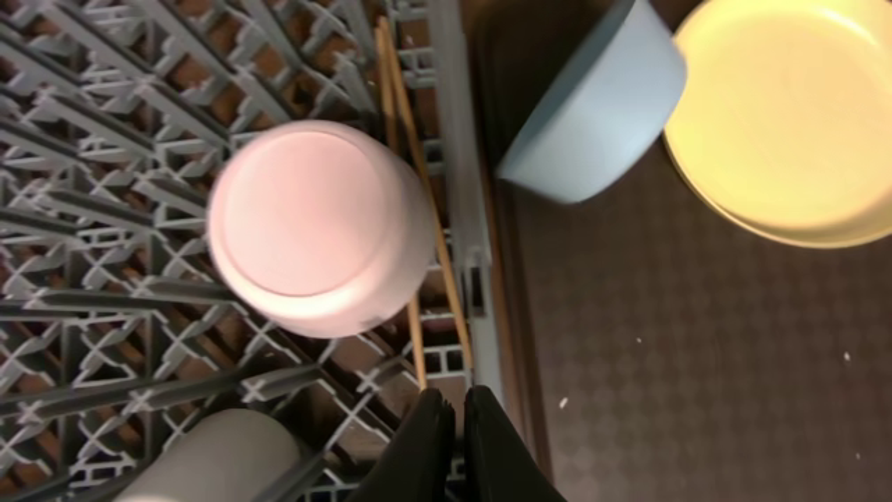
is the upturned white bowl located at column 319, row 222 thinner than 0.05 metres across nope
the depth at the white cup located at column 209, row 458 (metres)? about 0.220 metres
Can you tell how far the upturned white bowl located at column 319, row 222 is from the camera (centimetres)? about 20.5 centimetres
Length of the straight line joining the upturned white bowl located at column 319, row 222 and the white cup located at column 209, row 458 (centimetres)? about 13.0 centimetres
